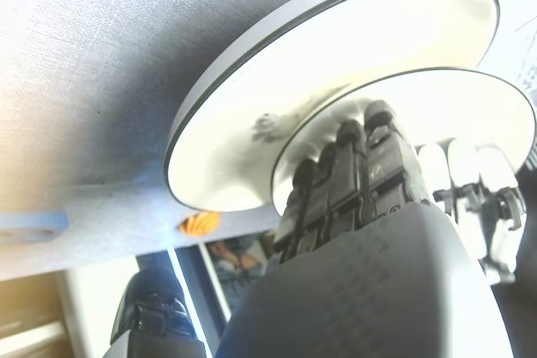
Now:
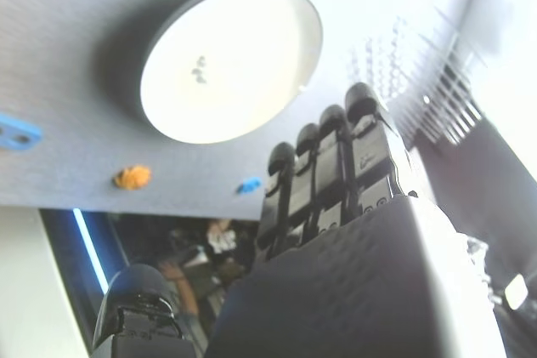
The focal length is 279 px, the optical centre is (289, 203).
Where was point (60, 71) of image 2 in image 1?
[57, 155]
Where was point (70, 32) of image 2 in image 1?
[43, 105]
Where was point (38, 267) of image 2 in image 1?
[126, 277]
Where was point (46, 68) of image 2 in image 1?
[33, 158]
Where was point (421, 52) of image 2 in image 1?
out of view
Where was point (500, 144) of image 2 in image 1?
out of view
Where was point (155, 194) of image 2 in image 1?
[230, 225]
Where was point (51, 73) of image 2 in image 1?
[45, 161]
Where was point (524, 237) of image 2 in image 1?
out of view
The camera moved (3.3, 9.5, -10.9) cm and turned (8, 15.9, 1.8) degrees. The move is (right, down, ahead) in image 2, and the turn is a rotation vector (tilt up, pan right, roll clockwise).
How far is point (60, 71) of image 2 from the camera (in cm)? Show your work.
Match in image 1: (57, 155)
Lens distortion: small
Corrected for the turn = (57, 155) rotated by (-8, -15.9, -1.8) degrees = (-114, 196)
Parallax in x = -114 − 60 = -174 px
Pixels from centre = -114 − 289 = -403 px
Depth = (focal length × move right − pixels from centre × move ahead) / parallax = (279 × 3.3 − (-403) × (-10.9)) / (-174) = (920.7 − 4392.7) / (-174) = -3472 / (-174) = 20.0 cm
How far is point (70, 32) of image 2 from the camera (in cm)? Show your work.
Match in image 1: (43, 105)
Lens distortion: small
Corrected for the turn = (43, 105) rotated by (-8, -15.9, -1.8) degrees = (-130, 131)
Parallax in x = -130 − 70 = -200 px
Pixels from centre = -130 − 289 = -419 px
Depth = (focal length × move right − pixels from centre × move ahead) / parallax = (279 × 3.3 − (-419) × (-10.9)) / (-200) = (920.7 − 4567.1) / (-200) = -3646.4 / (-200) = 18.2 cm
